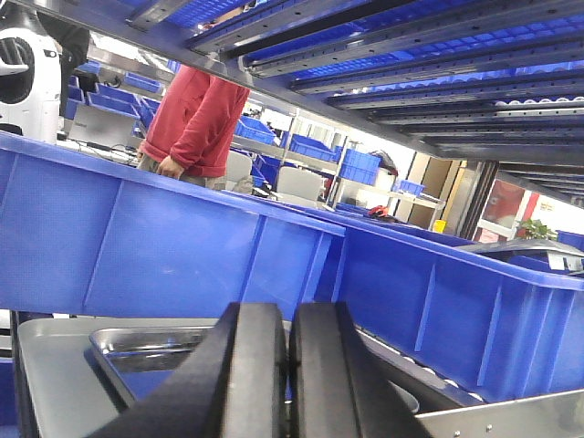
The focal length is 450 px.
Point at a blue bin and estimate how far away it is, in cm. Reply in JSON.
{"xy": [104, 237], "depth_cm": 50.1}
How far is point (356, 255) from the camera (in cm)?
78.8
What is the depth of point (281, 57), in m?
0.892
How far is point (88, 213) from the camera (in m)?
0.488
